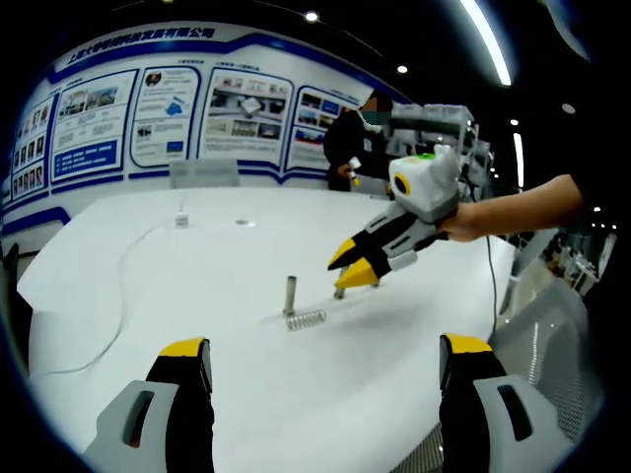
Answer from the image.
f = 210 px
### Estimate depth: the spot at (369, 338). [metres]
It's about 0.25 metres away.

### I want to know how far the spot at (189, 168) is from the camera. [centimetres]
Around 90 centimetres.

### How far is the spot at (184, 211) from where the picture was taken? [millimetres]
It's about 567 millimetres away.

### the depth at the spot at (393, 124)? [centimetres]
Close to 274 centimetres.

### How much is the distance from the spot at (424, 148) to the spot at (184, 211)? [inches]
Around 97 inches, point to point.

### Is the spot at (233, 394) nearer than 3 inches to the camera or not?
no

